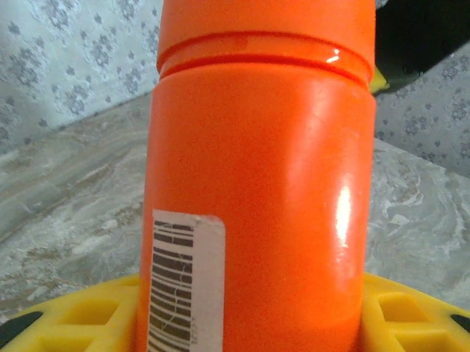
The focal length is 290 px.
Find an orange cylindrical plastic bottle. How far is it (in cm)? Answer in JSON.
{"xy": [261, 136], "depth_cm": 5.2}
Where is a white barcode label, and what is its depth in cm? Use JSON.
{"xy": [188, 263], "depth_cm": 5.5}
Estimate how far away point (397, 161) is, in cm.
55.8
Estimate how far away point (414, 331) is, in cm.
6.2
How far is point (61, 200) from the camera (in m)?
0.344
